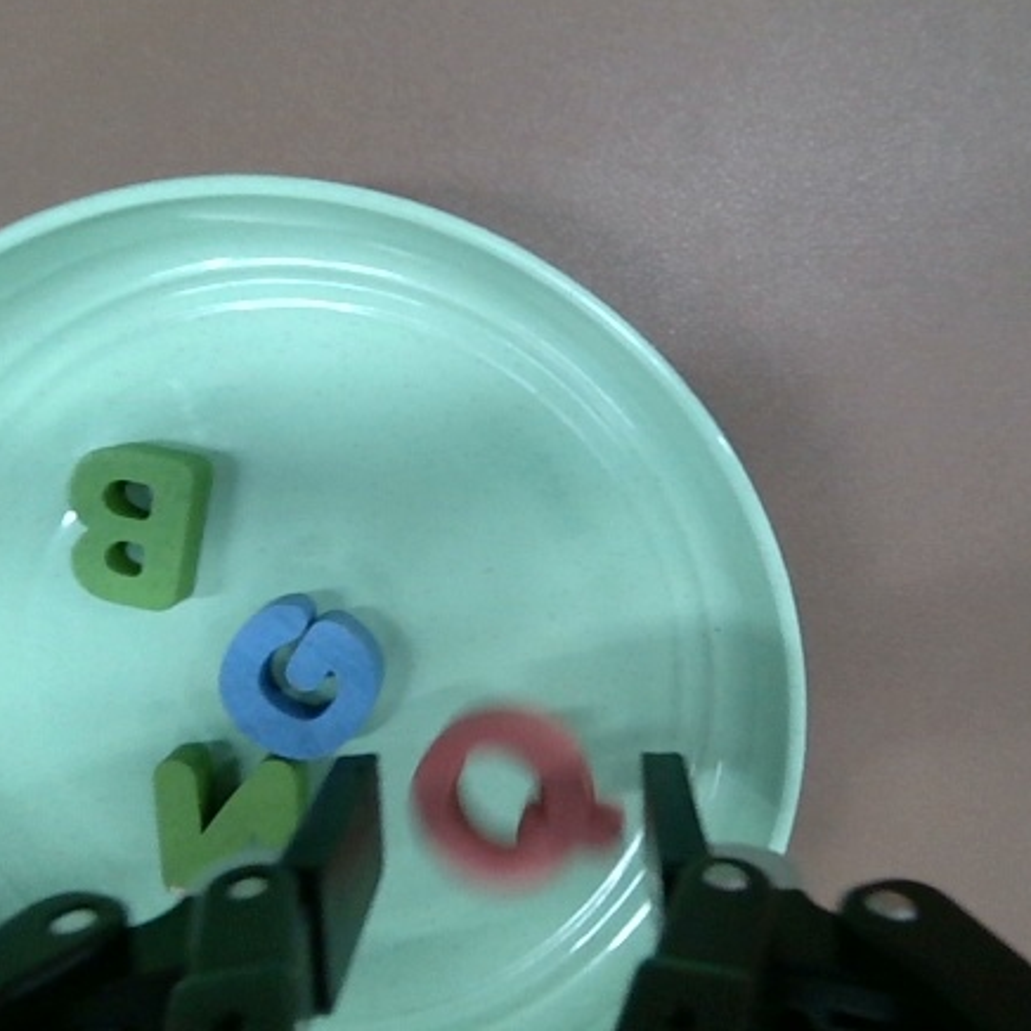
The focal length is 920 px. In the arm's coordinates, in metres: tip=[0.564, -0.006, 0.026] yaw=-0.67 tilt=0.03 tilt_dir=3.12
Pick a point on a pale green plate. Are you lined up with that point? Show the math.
Pale green plate: at (455, 450)
Where the gripper would land: (508, 800)
Offset right in the picture ≈ -0.011 m
Offset up in the picture ≈ 0.060 m
Picture right, in the arm's axes = (cos(yaw), sin(yaw)) = (cos(-0.67), sin(-0.67)) = (0.784, -0.621)
Picture up, in the arm's axes = (-sin(yaw), cos(yaw)) = (0.621, 0.784)
Move = offset right × picture right + offset up × picture up = -0.011 × (0.784, -0.621) + 0.060 × (0.621, 0.784) = (0.029, 0.054) m
New position = tip + move = (0.564, -0.006) + (0.029, 0.054) = (0.593, 0.048) m
Length of the move = √(0.029² + 0.054²) = 0.061 m
Lined up (within 0.02 m)? 0.061 ≥ 0.02, so no
